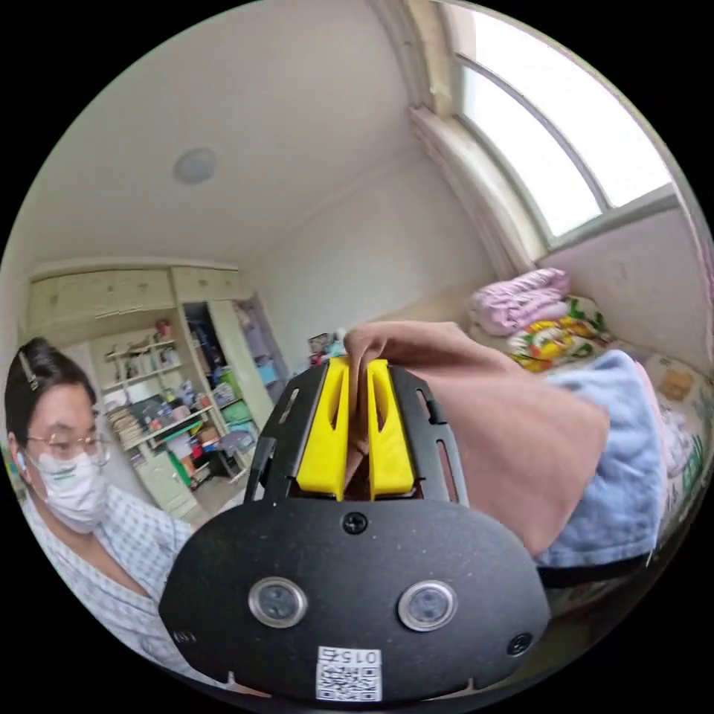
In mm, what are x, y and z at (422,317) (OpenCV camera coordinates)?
(687, -489, 2195)

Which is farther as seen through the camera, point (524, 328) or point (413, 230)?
point (413, 230)

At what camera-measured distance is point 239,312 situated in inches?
105.51

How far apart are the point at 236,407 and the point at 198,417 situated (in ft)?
1.647

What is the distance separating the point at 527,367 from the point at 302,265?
266.5 cm

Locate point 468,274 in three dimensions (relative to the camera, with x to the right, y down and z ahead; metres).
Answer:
(1.145, -0.916, 1.904)

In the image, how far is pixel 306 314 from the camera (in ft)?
8.864

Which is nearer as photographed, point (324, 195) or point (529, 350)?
point (529, 350)

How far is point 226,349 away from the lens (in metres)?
2.348

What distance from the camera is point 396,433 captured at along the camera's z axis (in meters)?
0.074

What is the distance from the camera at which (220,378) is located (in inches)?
89.22

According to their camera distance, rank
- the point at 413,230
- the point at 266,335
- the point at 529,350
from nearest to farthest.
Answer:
1. the point at 529,350
2. the point at 413,230
3. the point at 266,335

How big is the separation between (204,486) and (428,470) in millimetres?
2950

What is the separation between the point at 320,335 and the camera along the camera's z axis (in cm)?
269.8

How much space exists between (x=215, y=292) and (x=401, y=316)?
7.887ft

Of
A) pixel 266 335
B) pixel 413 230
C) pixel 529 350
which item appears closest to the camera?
pixel 529 350

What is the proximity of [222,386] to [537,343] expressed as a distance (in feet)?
9.519

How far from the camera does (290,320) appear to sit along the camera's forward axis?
280.1 cm

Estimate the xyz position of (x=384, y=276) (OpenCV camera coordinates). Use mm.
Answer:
(284, -968, 2248)

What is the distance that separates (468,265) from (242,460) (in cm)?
326.3

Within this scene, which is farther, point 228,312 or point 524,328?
point 228,312

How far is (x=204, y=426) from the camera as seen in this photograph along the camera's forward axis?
80.71 inches

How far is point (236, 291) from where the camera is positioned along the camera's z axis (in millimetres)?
2644
